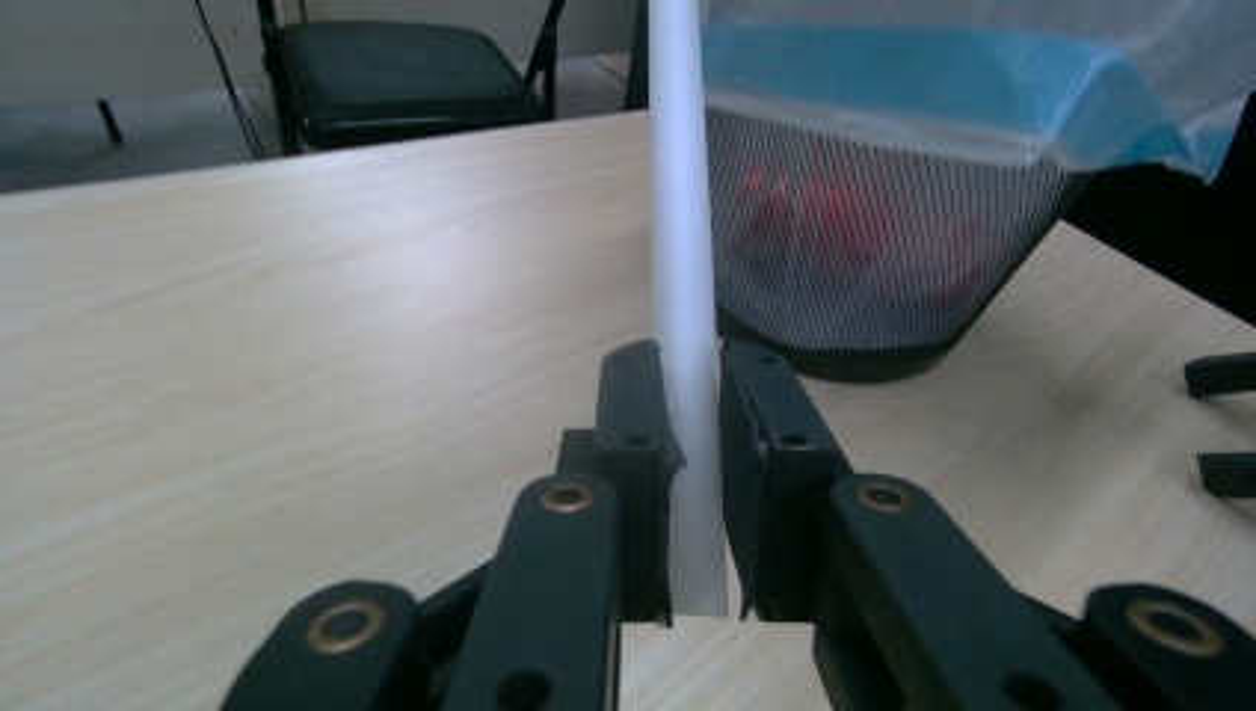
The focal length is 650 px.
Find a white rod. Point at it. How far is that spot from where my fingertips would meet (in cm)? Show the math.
Where the fingertips would meet: pixel (683, 398), depth ≈ 11.4 cm
White rod: pixel (682, 199), depth ≈ 13.4 cm
Ahead = object depth − fingertip depth = 13.4 − 11.4 = 2.0 cm
Right of the fingertips ≈ 0.2 cm
Down from the fingertips ≈ -4.0 cm
Distance = √(ahead² + right² + down²) = √(2.0² + 0.2² + (-4.0)²) = 4.5 cm
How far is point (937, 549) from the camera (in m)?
0.06
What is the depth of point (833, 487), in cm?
7.4
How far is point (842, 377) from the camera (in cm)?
34.0
